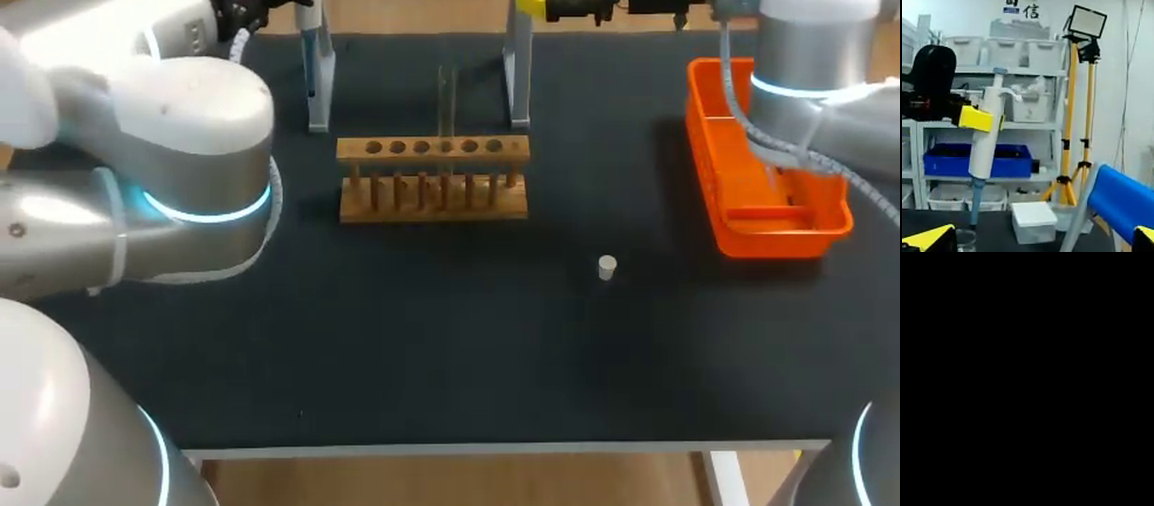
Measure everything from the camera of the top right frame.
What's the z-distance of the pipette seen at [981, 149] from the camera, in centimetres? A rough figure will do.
31
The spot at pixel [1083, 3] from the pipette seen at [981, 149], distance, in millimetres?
2583
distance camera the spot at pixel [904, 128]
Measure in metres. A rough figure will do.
2.19
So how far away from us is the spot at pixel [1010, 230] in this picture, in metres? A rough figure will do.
0.66
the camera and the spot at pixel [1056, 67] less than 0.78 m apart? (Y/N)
N
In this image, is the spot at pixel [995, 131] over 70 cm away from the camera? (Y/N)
N
